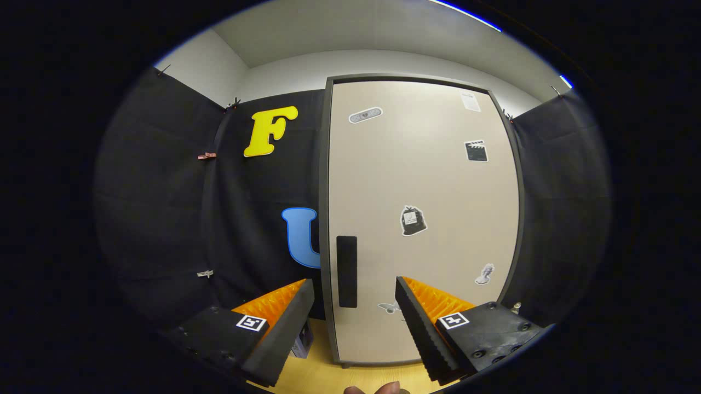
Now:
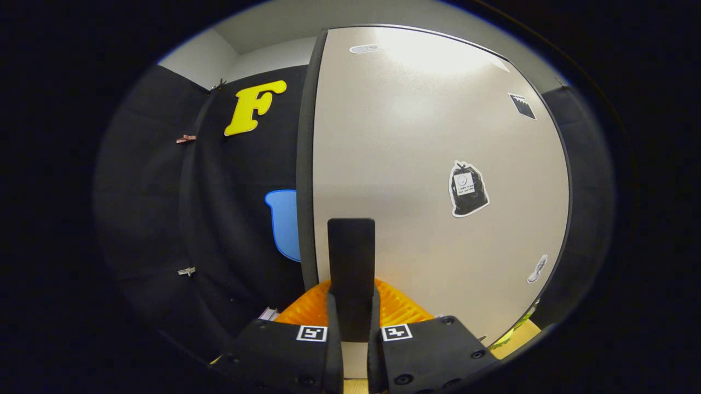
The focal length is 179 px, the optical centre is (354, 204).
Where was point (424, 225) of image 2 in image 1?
[389, 241]
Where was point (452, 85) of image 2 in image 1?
[418, 148]
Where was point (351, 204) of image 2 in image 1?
[349, 229]
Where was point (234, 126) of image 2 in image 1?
[252, 148]
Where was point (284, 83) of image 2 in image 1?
[295, 110]
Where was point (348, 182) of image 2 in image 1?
[347, 217]
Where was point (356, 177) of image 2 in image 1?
[352, 214]
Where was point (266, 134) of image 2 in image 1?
[282, 157]
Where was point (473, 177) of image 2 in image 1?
[416, 214]
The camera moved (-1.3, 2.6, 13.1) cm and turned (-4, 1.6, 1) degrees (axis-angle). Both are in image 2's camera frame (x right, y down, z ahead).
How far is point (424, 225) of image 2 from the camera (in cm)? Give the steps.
Match in image 1: (389, 241)
Lens distortion: too large to triangulate
Depth by eye: about 14.6 cm
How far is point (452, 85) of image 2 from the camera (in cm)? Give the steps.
Match in image 1: (418, 148)
Lens distortion: too large to triangulate
Depth by eye: about 13.3 cm
